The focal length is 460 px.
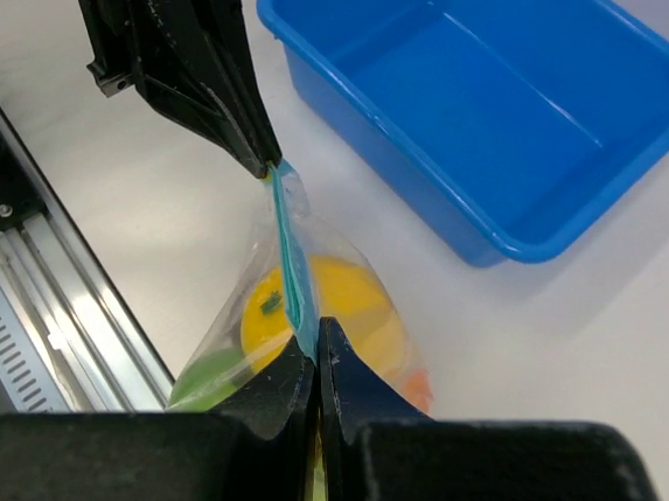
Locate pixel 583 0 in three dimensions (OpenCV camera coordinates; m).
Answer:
(0.269, -0.270, 0.498)

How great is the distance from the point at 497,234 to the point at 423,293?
13.0 centimetres

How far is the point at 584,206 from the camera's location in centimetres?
39.8

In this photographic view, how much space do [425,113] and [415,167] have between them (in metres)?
0.19

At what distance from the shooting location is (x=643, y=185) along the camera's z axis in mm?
558

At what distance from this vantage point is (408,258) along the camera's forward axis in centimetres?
50.3

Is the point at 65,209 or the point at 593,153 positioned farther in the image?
the point at 593,153

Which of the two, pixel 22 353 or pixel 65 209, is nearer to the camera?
pixel 22 353

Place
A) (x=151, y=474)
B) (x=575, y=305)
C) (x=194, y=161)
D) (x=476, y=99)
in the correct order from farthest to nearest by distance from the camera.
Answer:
1. (x=476, y=99)
2. (x=194, y=161)
3. (x=575, y=305)
4. (x=151, y=474)

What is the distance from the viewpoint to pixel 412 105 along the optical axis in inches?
22.71

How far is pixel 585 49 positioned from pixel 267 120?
450 millimetres

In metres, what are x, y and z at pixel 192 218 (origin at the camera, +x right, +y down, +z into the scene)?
(-0.158, -0.035, 0.506)

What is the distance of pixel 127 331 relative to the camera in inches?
17.98

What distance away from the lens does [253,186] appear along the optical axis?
525 mm

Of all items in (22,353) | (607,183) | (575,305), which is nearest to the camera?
(607,183)

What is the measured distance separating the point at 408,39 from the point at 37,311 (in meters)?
0.55

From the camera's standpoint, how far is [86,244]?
19.36 inches

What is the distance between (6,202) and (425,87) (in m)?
0.51

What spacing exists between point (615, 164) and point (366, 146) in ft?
0.84

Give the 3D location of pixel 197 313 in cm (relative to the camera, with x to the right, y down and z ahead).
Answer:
(-14.0, 6.5, 46.7)

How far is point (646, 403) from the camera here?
459 mm

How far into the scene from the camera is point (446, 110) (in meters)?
0.58
